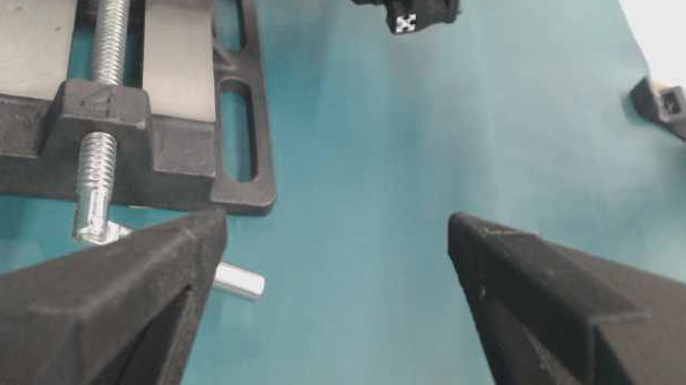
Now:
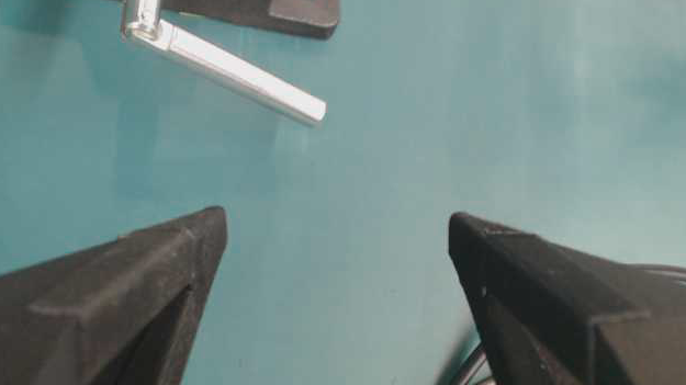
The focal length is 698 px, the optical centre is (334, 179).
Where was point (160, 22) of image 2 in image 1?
[108, 224]
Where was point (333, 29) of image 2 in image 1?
[270, 206]
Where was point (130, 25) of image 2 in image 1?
[80, 231]
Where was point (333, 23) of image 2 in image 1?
[270, 201]
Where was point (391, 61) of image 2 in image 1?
[326, 231]
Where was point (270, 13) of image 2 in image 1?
[211, 199]
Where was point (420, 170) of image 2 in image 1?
[361, 331]
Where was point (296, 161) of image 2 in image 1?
[243, 335]
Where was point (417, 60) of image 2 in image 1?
[351, 227]
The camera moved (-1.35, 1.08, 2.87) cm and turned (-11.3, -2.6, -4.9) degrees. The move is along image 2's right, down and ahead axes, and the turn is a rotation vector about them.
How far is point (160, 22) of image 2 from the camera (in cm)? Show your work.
In image 1: (108, 224)
Lens distortion: small
Without the rotation = (108, 224) rotated by (11.3, 2.6, 4.9) degrees = (144, 68)
Parallax in y = 68 − 22 = 46 px
Pixels from centre = 68 − 179 = -111 px
Depth = (focal length × move down − pixels from centre × move ahead) / parallax = (698 × 1.08 − (-111) × 2.87) / 46 = (753.84 − (-318.57)) / 46 = 1072.41 / 46 = 23.3 cm
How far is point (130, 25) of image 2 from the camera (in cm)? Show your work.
In image 1: (80, 231)
Lens distortion: small
Without the rotation = (80, 231) rotated by (11.3, 2.6, 4.9) degrees = (116, 73)
Parallax in y = 73 − 25 = 48 px
Pixels from centre = 73 − 179 = -106 px
Depth = (focal length × move down − pixels from centre × move ahead) / parallax = (698 × 1.08 − (-106) × 2.87) / 48 = (753.84 − (-304.22)) / 48 = 1058.06 / 48 = 22.0 cm
